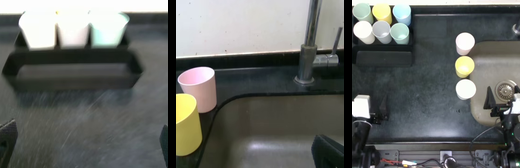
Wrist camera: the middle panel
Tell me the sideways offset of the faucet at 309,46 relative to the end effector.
14.3 cm to the right

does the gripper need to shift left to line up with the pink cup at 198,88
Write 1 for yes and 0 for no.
1

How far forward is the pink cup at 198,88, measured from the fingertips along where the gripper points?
about 16.4 cm

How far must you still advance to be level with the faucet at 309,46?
about 28.6 cm

